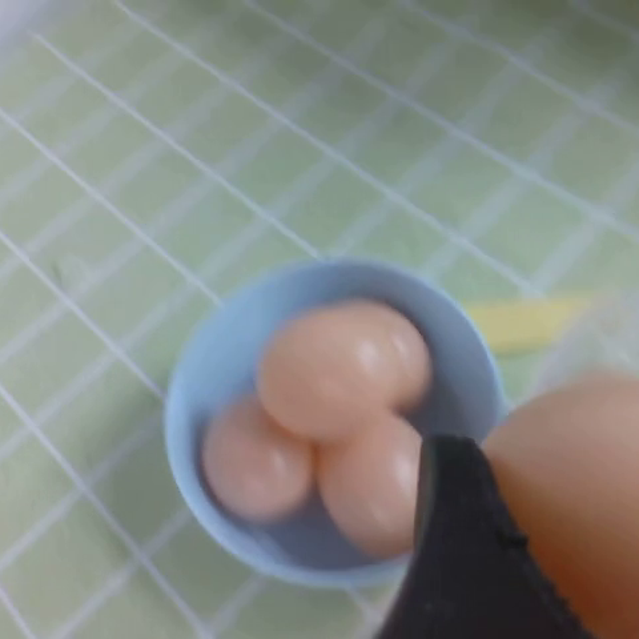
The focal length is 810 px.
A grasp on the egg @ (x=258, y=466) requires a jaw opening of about 0.042 m.
